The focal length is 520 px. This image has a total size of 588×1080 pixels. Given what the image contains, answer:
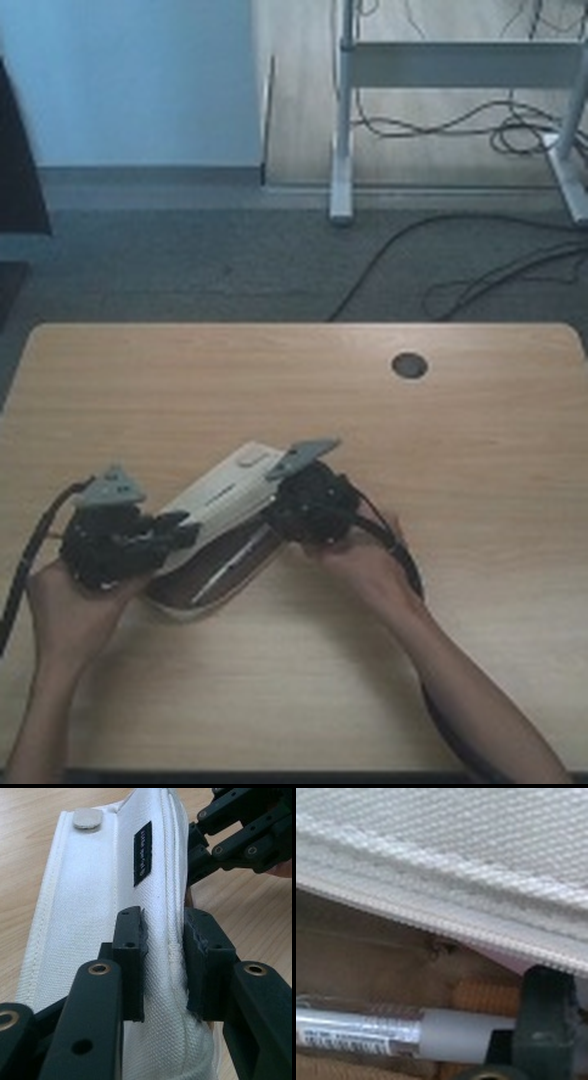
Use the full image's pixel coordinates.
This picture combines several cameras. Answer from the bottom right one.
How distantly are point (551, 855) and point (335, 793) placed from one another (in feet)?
0.093

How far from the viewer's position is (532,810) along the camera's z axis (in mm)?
73

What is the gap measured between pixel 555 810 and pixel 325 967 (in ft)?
0.240

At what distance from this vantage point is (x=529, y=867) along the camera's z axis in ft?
0.216

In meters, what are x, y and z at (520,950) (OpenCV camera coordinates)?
(0.010, 0.002, 0.066)

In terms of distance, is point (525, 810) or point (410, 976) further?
point (410, 976)

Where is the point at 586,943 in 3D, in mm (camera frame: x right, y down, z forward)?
(19, 1, 66)

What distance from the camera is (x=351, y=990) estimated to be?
12.3 cm

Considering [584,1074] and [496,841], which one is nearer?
[496,841]

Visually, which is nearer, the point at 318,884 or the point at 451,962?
the point at 318,884

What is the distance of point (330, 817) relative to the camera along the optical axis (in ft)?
0.232

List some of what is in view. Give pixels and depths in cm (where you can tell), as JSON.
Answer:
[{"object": "lid", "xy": [537, 817], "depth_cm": 7.3}, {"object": "clear pen", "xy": [335, 1031]}]

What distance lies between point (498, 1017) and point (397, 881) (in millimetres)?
45

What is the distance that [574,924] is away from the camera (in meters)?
0.066

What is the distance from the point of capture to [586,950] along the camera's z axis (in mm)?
66

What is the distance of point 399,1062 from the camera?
0.107m

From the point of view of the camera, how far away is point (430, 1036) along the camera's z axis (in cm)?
10.5
